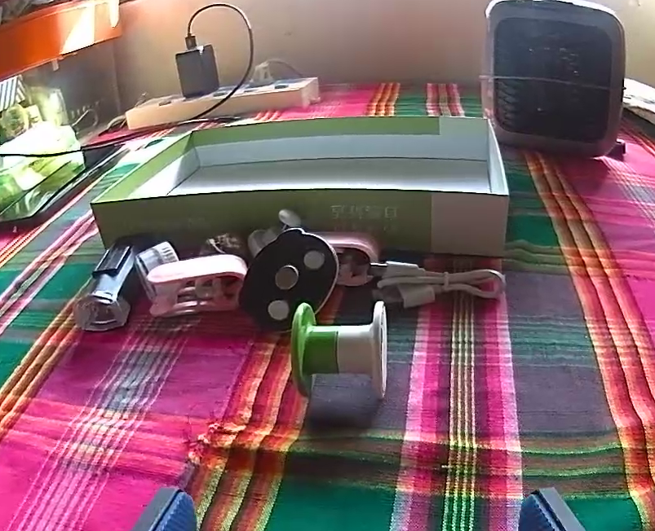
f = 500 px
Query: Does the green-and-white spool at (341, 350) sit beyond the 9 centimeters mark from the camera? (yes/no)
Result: Yes.
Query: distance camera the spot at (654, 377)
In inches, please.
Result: Approx. 6.5 inches.
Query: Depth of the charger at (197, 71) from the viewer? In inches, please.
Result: Approx. 23.9 inches.
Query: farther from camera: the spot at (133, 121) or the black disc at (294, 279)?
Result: The spot at (133, 121).
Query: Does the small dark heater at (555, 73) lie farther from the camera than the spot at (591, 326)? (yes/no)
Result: Yes.
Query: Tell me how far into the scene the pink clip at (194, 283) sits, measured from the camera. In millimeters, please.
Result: Approx. 226 millimeters.
